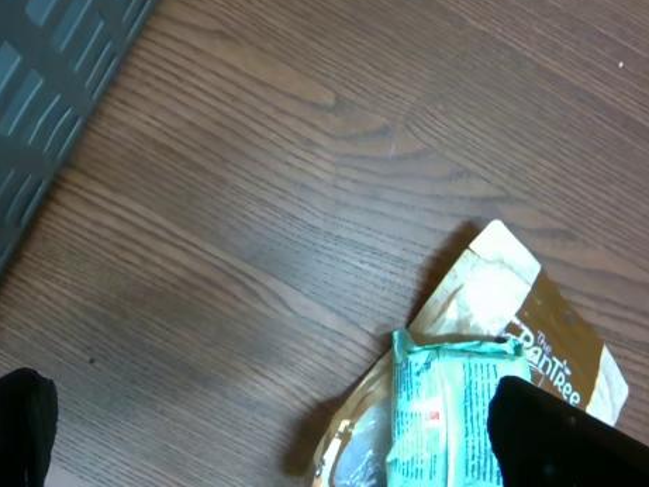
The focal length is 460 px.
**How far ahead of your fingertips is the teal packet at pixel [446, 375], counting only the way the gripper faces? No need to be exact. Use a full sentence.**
The remaining forward travel before the fingers are even with the teal packet at pixel [446, 375] is 12 centimeters.

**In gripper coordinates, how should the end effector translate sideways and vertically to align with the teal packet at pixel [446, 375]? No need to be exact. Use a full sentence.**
To center the teal packet at pixel [446, 375] on the tool axis, the gripper moves 10 centimeters right and 11 centimeters down.

